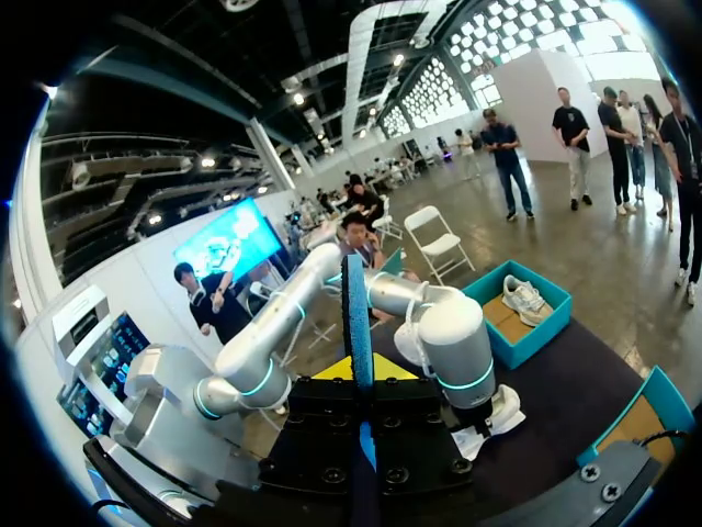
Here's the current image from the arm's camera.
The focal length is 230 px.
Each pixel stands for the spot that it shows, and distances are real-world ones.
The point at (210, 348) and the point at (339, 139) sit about 6.981 metres from each other.
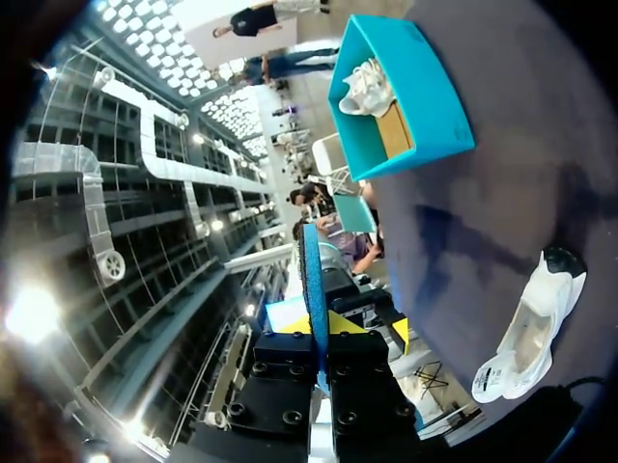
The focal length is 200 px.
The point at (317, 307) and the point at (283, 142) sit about 7.479 metres from each other.
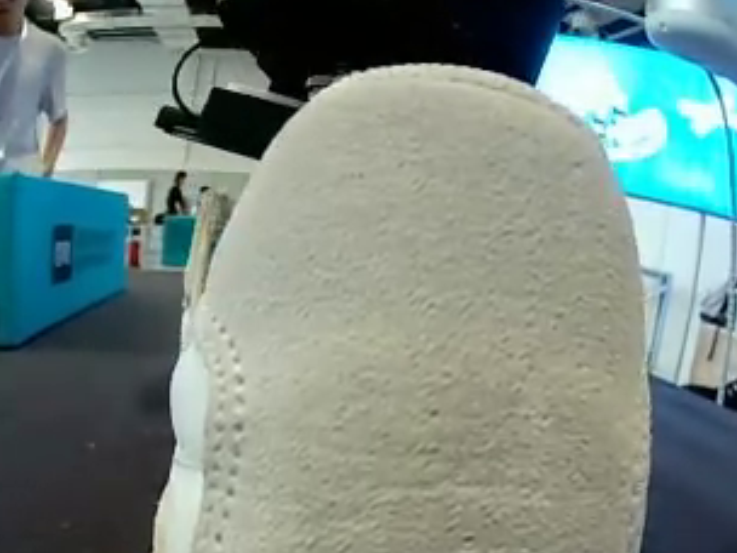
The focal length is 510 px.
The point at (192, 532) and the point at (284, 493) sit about 0.013 metres from each other.
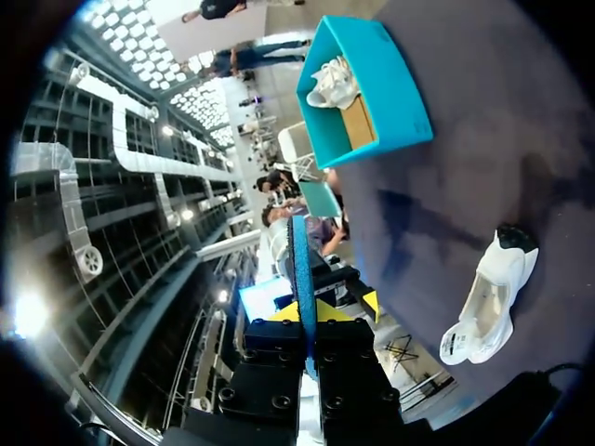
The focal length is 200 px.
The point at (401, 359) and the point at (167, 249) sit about 6.289 metres from each other.
